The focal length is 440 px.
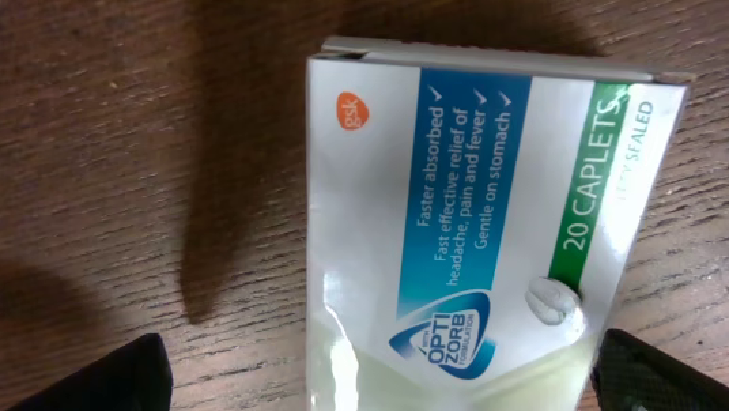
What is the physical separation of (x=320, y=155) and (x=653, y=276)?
8.2 centimetres

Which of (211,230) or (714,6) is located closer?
(714,6)

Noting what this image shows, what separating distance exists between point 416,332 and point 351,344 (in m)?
0.01

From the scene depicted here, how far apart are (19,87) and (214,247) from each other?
47 mm

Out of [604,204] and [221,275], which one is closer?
[604,204]

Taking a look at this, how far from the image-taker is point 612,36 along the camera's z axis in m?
0.08

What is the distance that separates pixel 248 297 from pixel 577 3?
3.56 inches

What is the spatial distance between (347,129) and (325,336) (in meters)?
0.04

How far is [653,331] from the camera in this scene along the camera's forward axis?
0.335ft

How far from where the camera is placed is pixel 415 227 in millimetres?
65

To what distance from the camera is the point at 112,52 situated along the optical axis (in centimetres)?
8.3

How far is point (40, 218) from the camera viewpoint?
9.9 cm

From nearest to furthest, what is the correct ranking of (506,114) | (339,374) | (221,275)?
(506,114), (339,374), (221,275)

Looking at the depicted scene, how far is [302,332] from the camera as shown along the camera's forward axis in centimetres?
10.8

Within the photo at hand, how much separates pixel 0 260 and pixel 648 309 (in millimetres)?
149

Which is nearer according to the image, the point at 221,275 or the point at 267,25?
the point at 267,25

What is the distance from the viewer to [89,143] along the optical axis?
0.09 metres

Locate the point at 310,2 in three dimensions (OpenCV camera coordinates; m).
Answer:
(-0.009, -0.035, 0.077)

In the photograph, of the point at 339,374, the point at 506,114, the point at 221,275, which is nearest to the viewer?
the point at 506,114

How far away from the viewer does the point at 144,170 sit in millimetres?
92

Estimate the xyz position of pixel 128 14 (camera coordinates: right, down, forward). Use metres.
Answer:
(-0.042, -0.034, 0.080)

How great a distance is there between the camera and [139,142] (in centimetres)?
9.0

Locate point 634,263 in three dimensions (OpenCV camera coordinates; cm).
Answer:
(6.0, 1.3, 9.5)
